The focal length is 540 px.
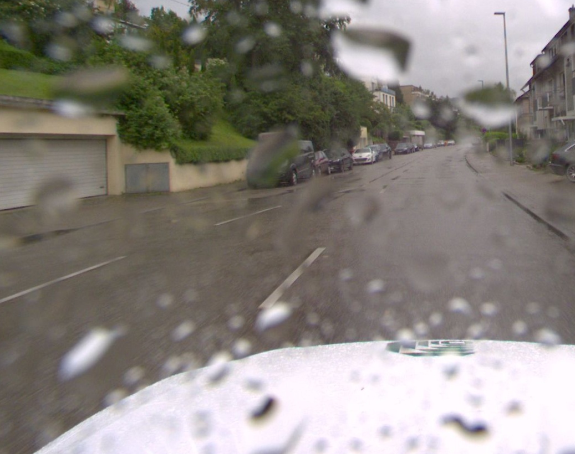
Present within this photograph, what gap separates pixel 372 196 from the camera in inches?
675

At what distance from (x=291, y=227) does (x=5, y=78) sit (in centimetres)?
2297

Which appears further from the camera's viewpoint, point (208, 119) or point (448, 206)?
point (208, 119)

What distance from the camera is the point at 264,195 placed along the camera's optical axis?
22.3m

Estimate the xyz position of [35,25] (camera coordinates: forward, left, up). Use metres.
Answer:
(37.94, 15.64, 12.98)

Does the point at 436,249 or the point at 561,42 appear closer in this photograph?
the point at 436,249

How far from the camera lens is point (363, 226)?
10.6 meters

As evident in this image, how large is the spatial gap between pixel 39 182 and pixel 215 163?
7795 mm

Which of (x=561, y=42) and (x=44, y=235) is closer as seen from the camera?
(x=44, y=235)

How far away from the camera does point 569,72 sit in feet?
96.5

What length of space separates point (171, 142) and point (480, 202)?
12631 millimetres

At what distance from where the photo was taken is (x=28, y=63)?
36.2 meters

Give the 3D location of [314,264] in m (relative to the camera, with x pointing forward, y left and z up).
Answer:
(7.54, -0.42, -0.49)

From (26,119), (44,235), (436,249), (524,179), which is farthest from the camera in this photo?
(524,179)

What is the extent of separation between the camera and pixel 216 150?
26354mm

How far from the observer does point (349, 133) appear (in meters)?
54.3

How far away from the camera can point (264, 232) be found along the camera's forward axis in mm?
10750

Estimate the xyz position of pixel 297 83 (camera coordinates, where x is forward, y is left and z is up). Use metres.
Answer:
(39.05, -0.81, 10.23)

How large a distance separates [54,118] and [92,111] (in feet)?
5.88

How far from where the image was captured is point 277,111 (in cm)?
3380

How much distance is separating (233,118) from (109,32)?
46.7ft

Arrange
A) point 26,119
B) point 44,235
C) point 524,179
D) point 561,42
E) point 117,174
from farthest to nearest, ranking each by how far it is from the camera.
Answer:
point 561,42 > point 117,174 > point 524,179 > point 26,119 > point 44,235

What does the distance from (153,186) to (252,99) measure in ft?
45.7
